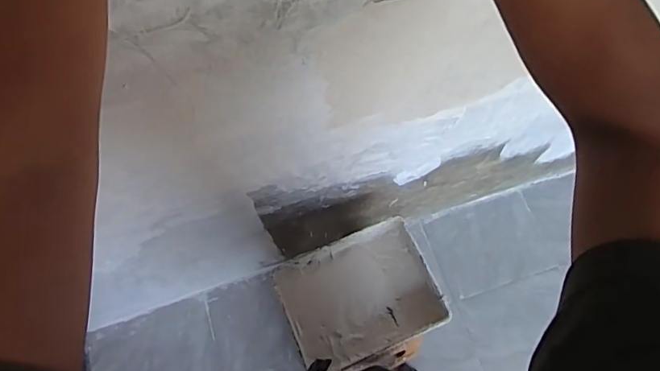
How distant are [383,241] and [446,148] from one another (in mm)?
275

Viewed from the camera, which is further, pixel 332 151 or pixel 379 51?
pixel 332 151

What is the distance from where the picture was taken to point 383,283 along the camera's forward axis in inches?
44.60

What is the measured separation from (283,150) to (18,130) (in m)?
0.600

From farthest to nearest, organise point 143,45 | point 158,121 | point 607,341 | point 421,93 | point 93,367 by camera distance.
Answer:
point 93,367 → point 421,93 → point 158,121 → point 143,45 → point 607,341

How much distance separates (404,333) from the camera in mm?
1092

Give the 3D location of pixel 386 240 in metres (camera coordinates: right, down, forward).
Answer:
(0.142, 0.138, 1.176)

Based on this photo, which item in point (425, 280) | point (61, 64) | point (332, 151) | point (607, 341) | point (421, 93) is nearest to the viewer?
point (607, 341)

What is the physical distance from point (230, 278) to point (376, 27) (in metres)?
1.091

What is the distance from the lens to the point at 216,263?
4.257 feet

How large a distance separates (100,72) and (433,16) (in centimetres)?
44.4

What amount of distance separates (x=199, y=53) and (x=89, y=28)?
10.89 inches

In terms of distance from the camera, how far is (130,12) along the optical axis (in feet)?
1.533

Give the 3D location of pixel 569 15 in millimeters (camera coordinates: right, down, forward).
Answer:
(145, -103, 284)

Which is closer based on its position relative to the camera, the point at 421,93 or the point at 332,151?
the point at 421,93

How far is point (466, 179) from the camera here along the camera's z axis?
1.378 meters

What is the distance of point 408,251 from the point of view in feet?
3.834

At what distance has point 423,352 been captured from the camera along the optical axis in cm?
160.5

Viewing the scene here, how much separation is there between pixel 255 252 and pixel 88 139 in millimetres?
1091

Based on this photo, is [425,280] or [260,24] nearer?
[260,24]

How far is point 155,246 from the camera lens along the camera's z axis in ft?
3.515

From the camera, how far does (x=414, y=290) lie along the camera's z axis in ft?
3.651

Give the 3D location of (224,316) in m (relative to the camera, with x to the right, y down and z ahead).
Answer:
(-0.340, 0.424, 1.512)
